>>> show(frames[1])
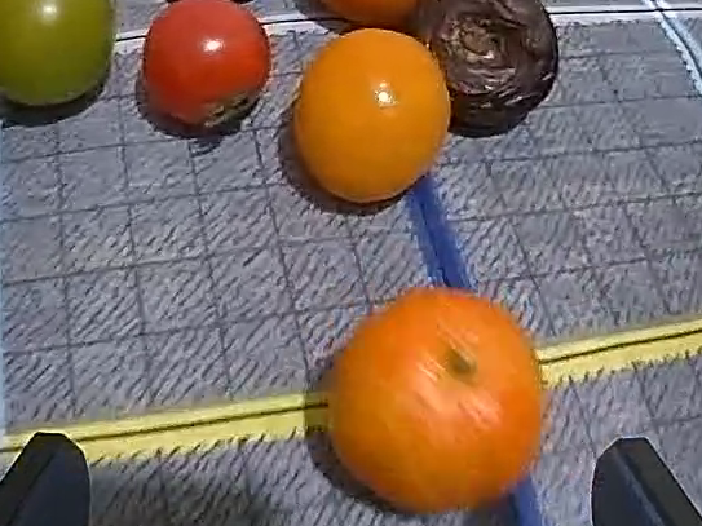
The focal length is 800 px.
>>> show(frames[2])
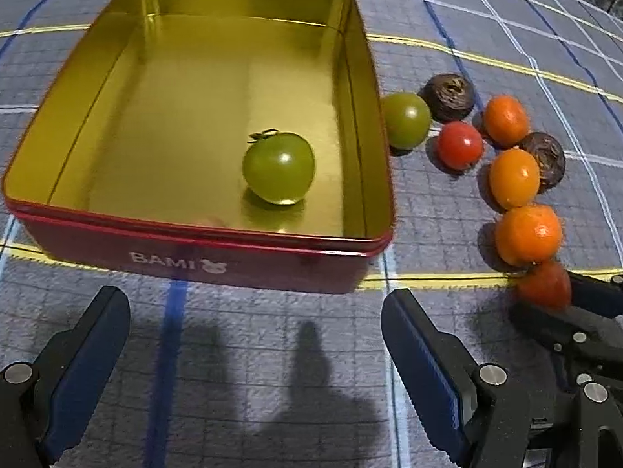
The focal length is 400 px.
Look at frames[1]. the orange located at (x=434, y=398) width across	4.0 cm
